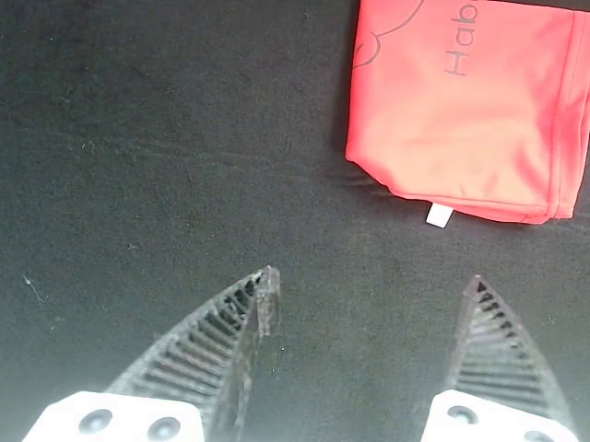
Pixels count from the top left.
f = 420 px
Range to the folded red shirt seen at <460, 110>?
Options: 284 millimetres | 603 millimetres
284 millimetres

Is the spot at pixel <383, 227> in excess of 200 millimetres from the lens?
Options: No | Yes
Yes

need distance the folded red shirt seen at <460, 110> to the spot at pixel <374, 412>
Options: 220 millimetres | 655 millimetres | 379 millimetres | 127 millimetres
220 millimetres

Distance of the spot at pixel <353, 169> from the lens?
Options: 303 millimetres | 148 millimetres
303 millimetres

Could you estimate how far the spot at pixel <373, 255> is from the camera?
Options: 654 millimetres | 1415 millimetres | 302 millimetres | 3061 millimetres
302 millimetres

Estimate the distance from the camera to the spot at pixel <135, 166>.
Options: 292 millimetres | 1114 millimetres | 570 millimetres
292 millimetres

